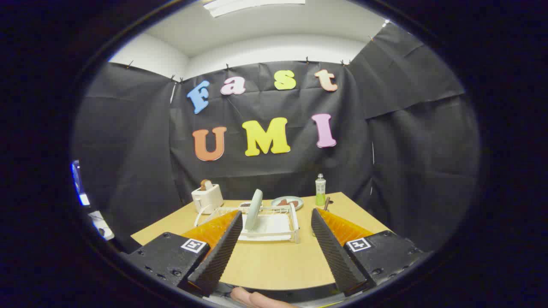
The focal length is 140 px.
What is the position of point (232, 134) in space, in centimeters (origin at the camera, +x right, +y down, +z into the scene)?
(-34.7, -20.9, 100.7)

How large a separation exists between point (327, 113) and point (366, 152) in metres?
0.501

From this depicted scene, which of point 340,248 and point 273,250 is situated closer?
point 340,248

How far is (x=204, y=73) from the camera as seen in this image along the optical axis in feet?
3.341

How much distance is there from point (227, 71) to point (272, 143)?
3.055ft

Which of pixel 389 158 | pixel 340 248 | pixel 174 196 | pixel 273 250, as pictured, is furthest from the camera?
pixel 174 196

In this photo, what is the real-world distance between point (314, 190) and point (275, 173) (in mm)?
342

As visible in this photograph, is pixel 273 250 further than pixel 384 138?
No

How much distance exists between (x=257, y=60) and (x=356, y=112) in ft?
3.581

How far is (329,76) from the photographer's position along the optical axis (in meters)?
0.990

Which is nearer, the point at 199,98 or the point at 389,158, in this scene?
the point at 389,158

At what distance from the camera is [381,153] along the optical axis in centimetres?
86.3

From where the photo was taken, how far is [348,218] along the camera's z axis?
1.775ft

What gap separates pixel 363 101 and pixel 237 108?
1.087 meters

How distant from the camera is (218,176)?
1.009 meters

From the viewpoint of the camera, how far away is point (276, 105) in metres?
1.011

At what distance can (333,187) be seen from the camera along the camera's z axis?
101.8 cm

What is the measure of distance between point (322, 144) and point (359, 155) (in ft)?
1.141

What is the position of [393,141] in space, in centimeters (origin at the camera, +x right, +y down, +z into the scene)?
(83.1, -13.2, 72.2)

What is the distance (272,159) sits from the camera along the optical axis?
101.6 cm

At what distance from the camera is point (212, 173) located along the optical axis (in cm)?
100.6

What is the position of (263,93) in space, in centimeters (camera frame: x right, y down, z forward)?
(-11.7, -59.6, 100.6)

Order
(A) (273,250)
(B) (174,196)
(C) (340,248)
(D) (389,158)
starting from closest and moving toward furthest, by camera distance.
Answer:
(C) (340,248) < (A) (273,250) < (D) (389,158) < (B) (174,196)
